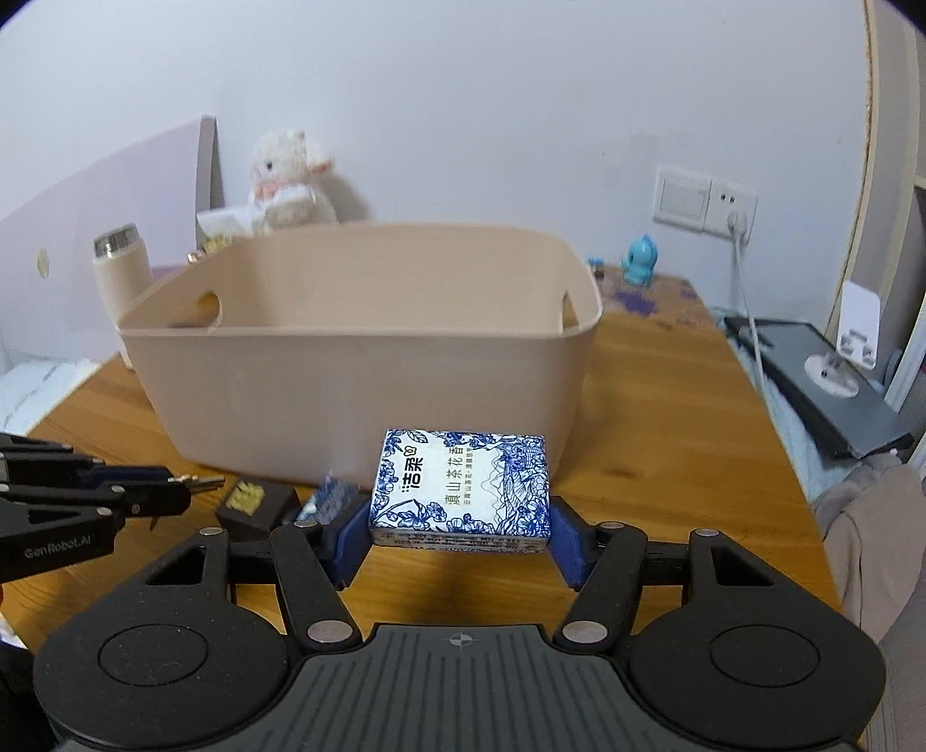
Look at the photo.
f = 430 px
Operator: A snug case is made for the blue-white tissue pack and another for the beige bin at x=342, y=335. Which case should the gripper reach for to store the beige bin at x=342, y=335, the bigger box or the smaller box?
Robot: the bigger box
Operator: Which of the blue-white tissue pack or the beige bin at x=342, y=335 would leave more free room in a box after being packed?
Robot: the blue-white tissue pack
